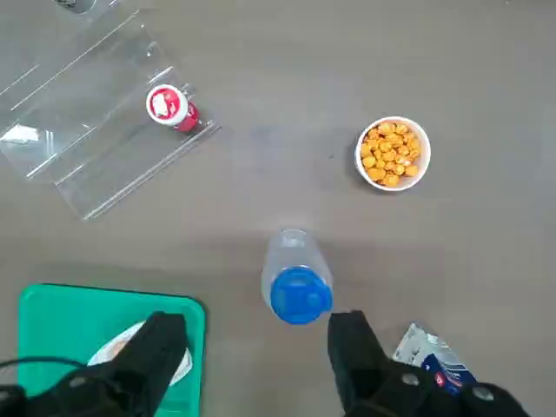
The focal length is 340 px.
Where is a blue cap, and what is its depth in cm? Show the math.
Location: (300, 295)
Opposite edges: (278, 276), (318, 316)
Size in the image = sqrt((318 - 278)**2 + (316 - 276)**2) = 57 px
True size ~ 6.1 cm
Distance from the camera = focal length * true size / size in the image = 340 * 6.1 / 57 = 36.4 cm
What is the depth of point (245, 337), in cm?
62.6
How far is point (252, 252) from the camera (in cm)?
61.0
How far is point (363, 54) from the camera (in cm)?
57.4
